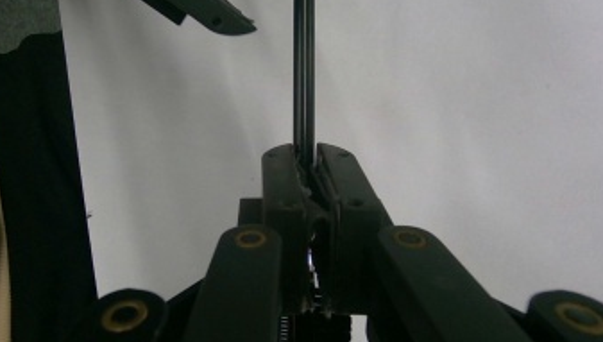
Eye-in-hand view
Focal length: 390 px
1. i need the depth for the surface at (x=31, y=187)
It's 0.261 m away.
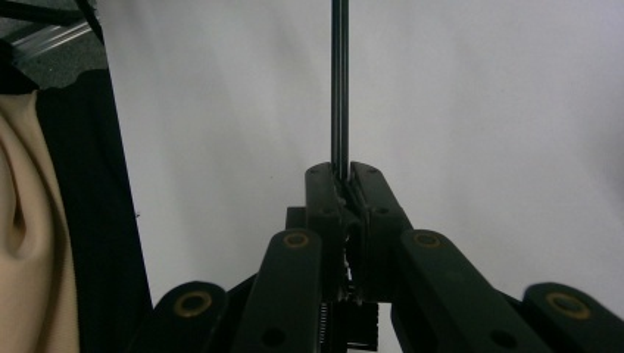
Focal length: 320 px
2. i need the depth for the surface at (x=577, y=47)
It's 0.186 m away.
